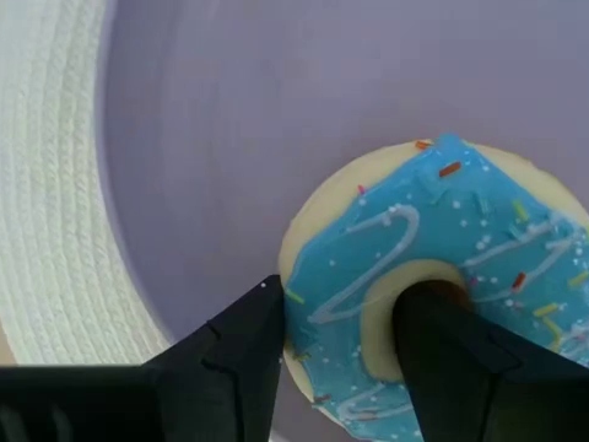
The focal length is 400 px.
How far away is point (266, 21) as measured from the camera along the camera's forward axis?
0.347 feet

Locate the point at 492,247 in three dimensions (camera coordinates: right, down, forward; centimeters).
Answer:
(3.8, 0.5, 7.5)

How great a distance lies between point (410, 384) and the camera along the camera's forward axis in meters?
0.089

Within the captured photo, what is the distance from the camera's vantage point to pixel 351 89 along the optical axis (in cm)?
10.9

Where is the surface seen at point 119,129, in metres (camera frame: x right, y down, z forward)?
(-0.044, -0.023, 0.102)

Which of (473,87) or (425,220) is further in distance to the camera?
(473,87)

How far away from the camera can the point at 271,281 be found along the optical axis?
0.099 m

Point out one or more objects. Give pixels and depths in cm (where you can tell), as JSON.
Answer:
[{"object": "ring wall", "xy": [327, 307]}, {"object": "large blue-iced donut", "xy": [461, 246], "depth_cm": 7.6}]

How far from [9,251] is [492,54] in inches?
6.35

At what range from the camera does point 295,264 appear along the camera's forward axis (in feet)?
0.275

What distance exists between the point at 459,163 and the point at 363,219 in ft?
0.068

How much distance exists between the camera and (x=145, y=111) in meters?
0.103

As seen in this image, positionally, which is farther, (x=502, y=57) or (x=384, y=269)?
(x=502, y=57)

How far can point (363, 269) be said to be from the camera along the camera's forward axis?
79 mm

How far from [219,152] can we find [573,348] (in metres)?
0.096

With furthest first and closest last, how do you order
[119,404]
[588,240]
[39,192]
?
[39,192] → [588,240] → [119,404]

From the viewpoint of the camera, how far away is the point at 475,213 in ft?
0.244

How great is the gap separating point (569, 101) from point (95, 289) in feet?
0.484
